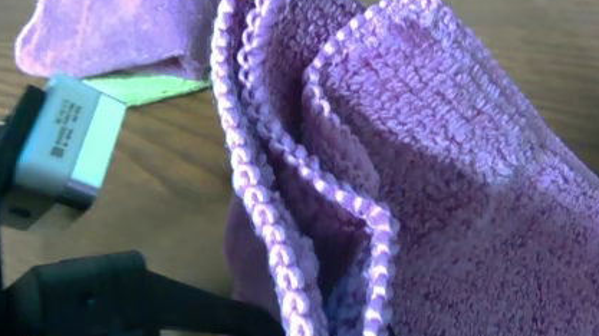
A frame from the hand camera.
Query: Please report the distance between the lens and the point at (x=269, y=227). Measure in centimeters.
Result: roughly 7.3 centimeters
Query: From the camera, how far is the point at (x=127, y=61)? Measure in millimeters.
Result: roughly 256 millimeters
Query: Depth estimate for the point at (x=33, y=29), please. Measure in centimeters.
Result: roughly 31.4 centimeters
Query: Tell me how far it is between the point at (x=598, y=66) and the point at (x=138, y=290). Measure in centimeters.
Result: roughly 20.7 centimeters
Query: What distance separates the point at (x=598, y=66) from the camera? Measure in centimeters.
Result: roughly 20.0 centimeters
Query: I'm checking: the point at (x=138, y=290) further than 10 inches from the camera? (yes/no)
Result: no
